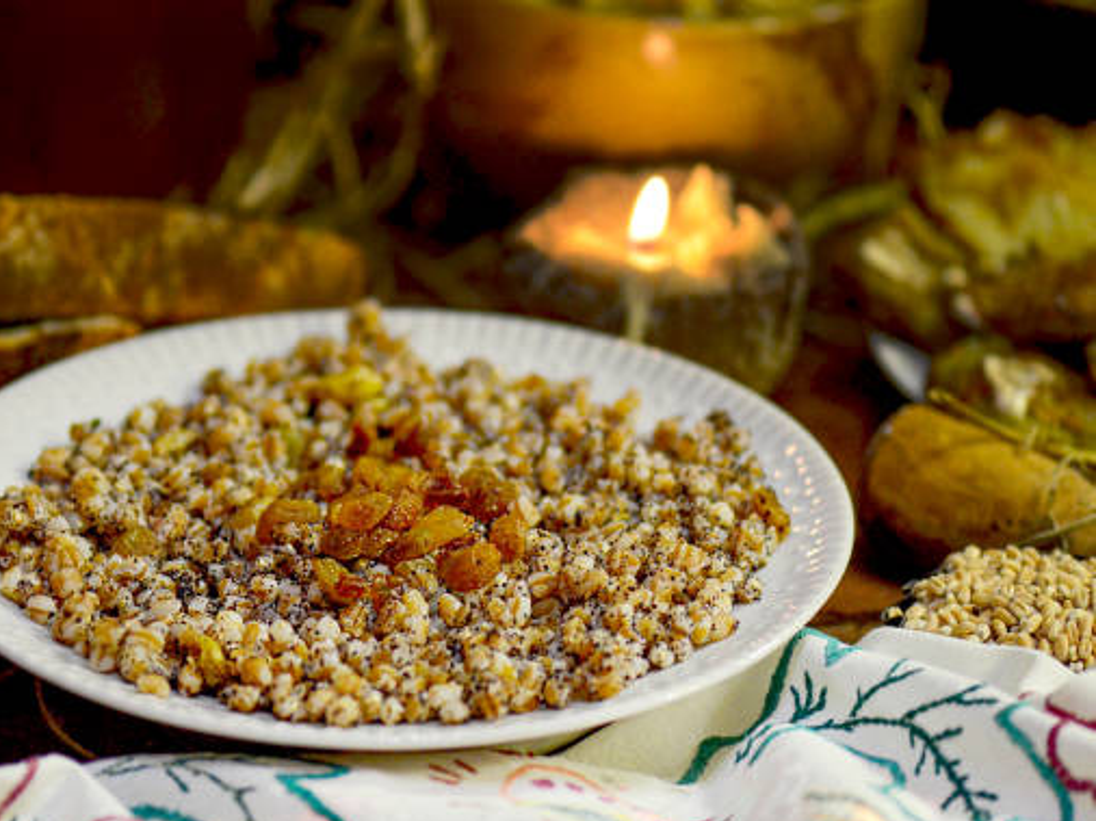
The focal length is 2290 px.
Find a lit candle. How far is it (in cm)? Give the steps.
Location: (670, 265)
Edge pixels: (516, 228), (802, 297)
Size in the image = sqrt((802 - 516)**2 + (297 - 228)**2) = 294 px
True size ~ 8.7 cm
Distance = focal length * true size / size in the image = 2290 * 8.7 / 294 = 67.8 cm
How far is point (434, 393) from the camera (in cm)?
63.4
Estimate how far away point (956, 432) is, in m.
0.62
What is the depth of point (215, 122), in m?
0.75
